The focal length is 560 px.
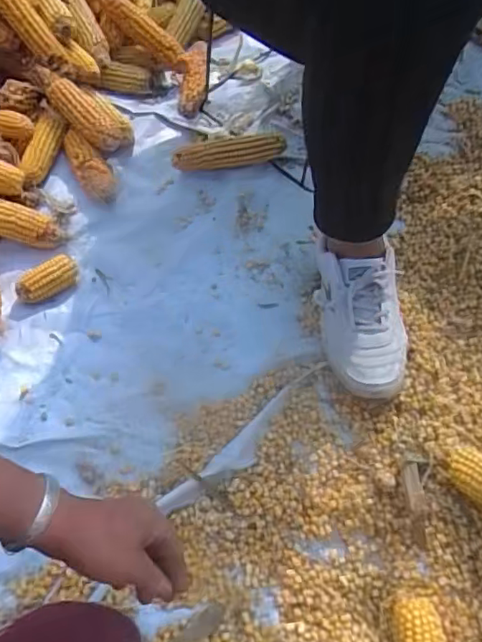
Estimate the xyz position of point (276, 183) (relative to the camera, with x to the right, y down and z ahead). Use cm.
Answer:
(5.5, -22.6, 90.5)

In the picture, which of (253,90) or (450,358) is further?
(253,90)

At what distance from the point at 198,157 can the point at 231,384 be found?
379 millimetres

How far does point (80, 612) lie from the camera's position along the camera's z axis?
1.955 feet

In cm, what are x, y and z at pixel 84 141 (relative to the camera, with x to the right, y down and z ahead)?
(-24.5, -28.1, 84.3)

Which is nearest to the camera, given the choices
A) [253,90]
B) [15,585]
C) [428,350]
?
[15,585]

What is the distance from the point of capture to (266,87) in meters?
0.999

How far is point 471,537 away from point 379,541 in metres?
0.094

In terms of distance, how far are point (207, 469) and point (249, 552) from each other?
10.1 centimetres

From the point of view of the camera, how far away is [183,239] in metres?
0.824

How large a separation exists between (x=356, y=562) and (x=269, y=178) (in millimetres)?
572

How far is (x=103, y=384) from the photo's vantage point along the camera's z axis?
0.740m

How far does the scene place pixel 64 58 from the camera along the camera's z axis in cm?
86.0

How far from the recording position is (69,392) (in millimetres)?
731

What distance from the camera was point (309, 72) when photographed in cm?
50.6

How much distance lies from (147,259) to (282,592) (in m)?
0.457

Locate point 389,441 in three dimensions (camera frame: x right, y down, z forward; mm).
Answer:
(166, 134, 662)

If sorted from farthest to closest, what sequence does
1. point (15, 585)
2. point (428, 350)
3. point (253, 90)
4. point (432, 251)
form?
point (253, 90) > point (432, 251) > point (428, 350) > point (15, 585)

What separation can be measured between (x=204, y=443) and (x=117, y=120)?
20.79 inches

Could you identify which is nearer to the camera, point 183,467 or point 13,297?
point 183,467

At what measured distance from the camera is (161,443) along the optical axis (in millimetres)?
704

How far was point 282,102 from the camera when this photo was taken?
3.262ft

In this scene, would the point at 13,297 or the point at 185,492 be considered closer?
the point at 185,492
